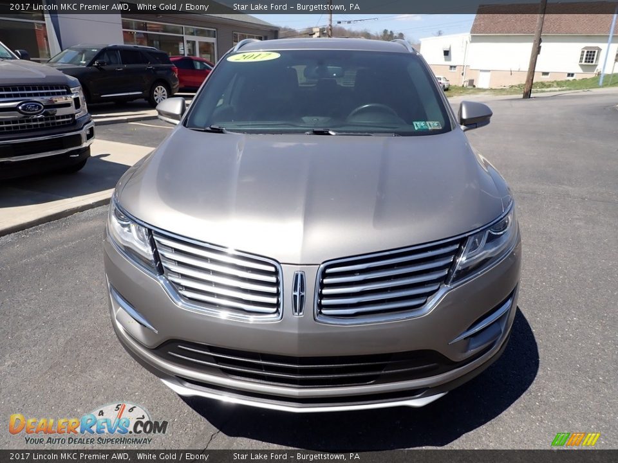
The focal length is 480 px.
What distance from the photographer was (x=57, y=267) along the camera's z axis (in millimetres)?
3910

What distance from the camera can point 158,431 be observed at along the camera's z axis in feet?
7.50

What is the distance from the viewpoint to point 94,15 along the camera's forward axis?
1850 centimetres

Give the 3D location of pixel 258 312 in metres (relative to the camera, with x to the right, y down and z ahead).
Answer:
(-0.19, 0.31, 1.85)

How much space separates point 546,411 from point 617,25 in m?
58.0

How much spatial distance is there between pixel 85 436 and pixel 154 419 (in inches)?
12.1

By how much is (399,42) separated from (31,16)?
678 inches

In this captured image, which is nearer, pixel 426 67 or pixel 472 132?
pixel 426 67

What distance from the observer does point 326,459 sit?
7.04 ft

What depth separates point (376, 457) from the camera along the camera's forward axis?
2.14 meters

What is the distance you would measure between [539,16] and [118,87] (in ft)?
80.2

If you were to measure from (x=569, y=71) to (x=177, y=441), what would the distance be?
192 ft

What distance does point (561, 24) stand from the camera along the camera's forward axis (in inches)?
1976

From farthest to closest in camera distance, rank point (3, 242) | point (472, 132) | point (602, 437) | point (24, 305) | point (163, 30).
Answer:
point (163, 30) > point (472, 132) > point (3, 242) > point (24, 305) > point (602, 437)

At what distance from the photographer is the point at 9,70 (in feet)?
17.0

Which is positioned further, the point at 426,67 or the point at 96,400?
the point at 426,67

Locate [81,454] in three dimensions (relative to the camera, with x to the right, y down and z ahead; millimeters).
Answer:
(-1026, 1005, 2174)

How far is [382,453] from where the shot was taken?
216cm

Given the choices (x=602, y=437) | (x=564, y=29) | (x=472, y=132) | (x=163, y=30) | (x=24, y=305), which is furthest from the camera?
(x=564, y=29)

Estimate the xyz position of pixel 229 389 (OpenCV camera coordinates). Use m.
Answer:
(-0.32, 0.64, 1.96)

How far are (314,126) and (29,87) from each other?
380 centimetres

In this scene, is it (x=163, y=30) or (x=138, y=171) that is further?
(x=163, y=30)

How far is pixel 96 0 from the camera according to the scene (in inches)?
733
